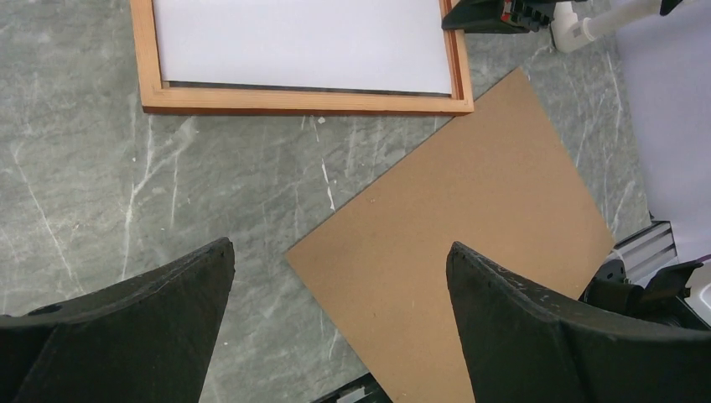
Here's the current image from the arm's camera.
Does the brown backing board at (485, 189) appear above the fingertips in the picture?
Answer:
yes
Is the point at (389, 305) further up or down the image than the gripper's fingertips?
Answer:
down
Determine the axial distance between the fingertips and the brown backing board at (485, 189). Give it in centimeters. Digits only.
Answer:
21.5
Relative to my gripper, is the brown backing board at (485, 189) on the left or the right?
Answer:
right
